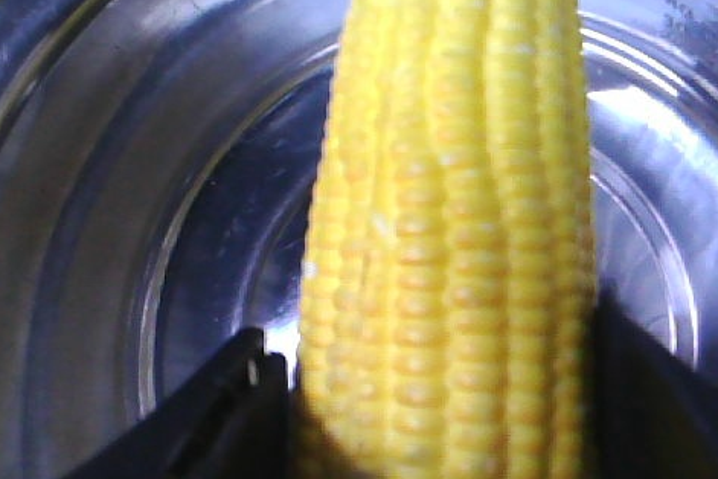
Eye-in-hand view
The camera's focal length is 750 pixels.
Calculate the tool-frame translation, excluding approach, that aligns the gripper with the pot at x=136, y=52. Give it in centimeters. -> left: 7.5, up: 3.2
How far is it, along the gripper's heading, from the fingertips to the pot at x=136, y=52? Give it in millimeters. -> 88
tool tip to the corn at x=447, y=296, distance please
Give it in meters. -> 0.026
